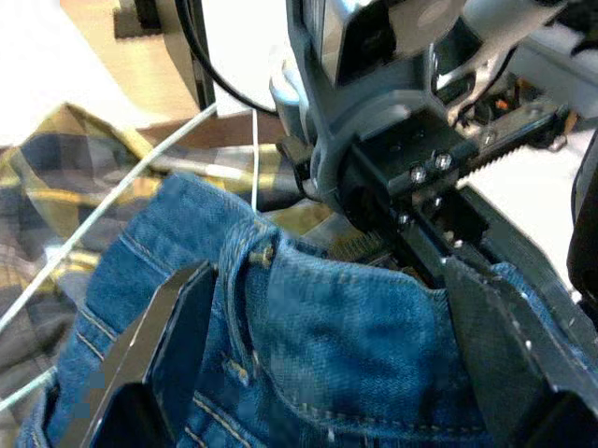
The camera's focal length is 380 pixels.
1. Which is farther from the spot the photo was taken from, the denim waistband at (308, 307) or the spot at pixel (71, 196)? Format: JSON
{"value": "spot at pixel (71, 196)"}
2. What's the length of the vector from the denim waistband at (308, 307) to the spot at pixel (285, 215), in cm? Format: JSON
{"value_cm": 23.8}
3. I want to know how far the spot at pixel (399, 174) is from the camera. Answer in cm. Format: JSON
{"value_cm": 13.2}
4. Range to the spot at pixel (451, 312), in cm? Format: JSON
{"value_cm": 9.7}
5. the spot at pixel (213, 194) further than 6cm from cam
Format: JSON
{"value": true}
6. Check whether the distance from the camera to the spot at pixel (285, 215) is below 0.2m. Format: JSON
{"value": false}
